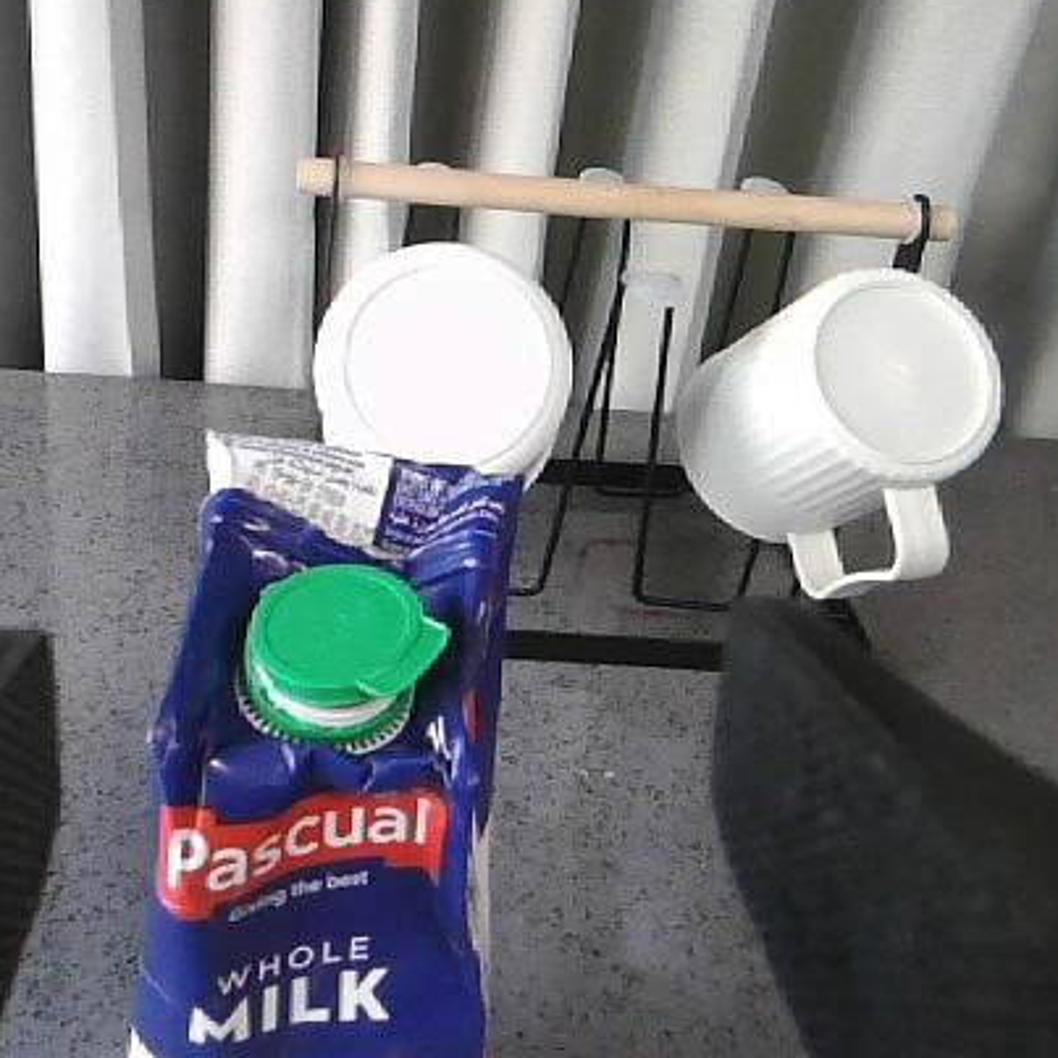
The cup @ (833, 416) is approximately 112 millimetres in width.
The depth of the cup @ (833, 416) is 416 millimetres.
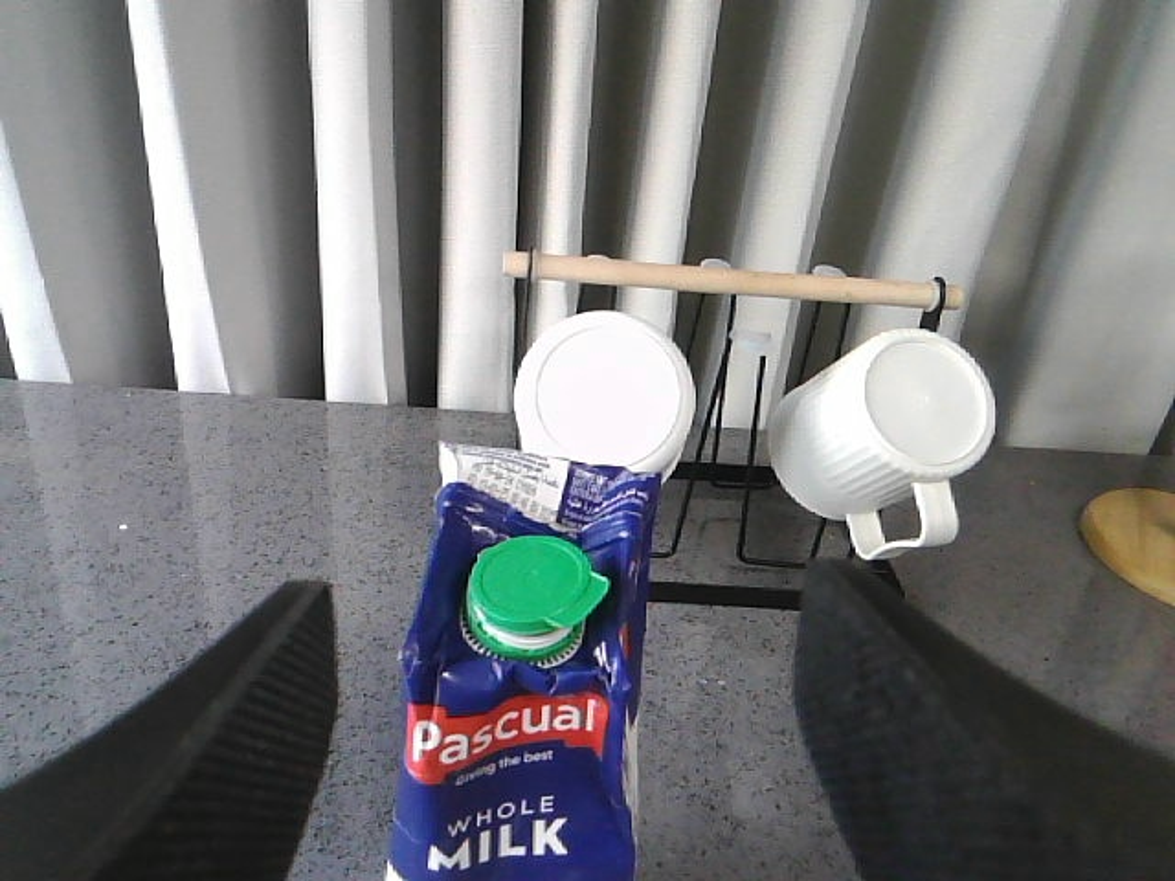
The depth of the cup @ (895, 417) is 422 millimetres.
